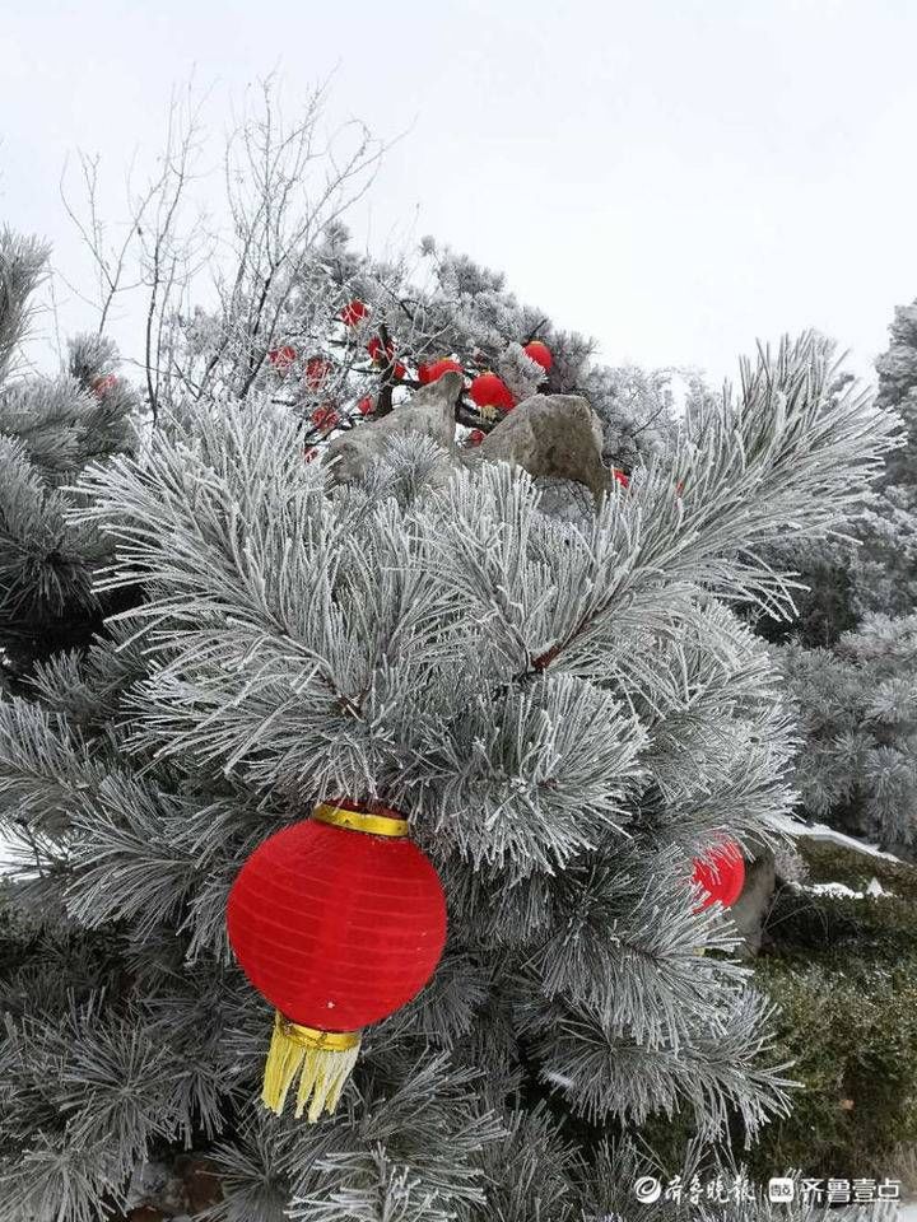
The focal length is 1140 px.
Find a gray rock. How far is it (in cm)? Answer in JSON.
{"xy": [398, 420], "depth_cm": 431.5}
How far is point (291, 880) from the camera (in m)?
2.279
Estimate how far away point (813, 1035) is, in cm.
474.3
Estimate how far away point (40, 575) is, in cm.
316.1
